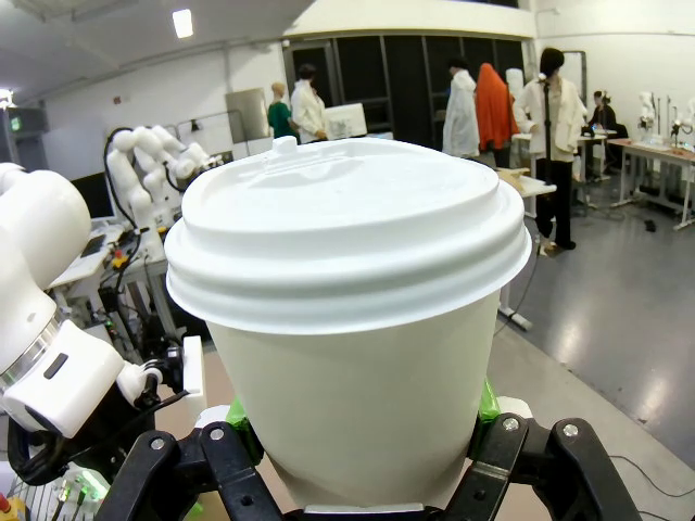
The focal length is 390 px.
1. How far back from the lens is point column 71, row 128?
449.2 cm
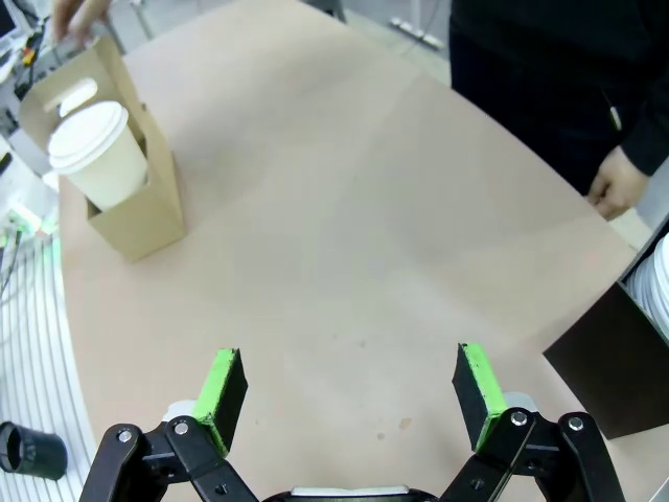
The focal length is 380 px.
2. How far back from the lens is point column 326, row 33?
62.1 cm
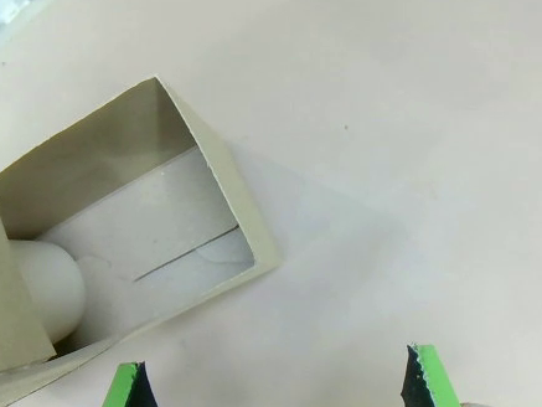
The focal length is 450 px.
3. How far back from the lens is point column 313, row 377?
22.8 cm
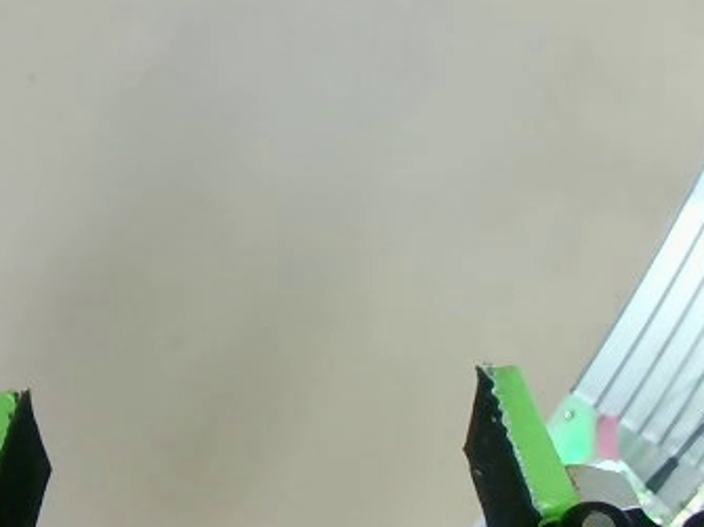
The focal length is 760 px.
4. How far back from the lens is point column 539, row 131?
40.1 cm
